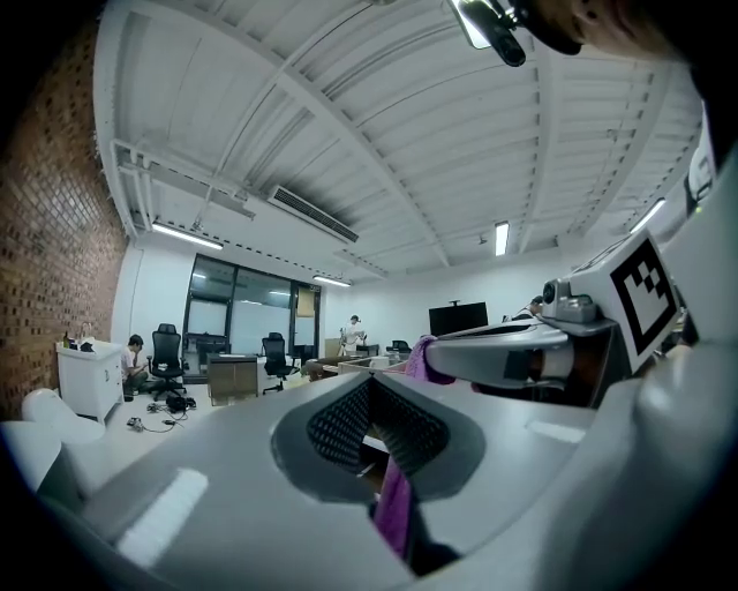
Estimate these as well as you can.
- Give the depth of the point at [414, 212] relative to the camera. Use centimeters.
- 247.4 cm
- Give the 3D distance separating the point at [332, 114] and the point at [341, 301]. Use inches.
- 180.5 in
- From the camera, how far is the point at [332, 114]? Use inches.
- 48.6 in
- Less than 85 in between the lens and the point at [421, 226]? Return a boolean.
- false
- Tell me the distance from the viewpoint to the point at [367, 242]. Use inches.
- 132.7 in
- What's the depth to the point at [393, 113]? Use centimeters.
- 134.9 cm
